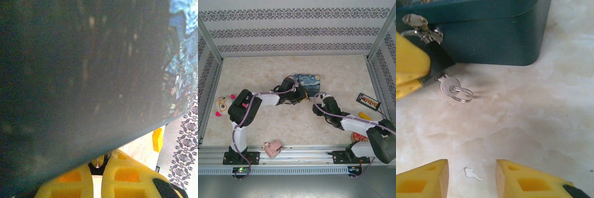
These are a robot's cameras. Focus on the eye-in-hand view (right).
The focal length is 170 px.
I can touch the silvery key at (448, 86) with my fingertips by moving 0.7 inches to the left, 1.0 inches up and 2.4 inches forward.
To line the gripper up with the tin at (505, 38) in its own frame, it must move 2.4 inches up.
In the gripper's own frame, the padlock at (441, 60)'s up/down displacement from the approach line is 1.8 inches up.
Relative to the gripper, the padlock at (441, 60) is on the left.
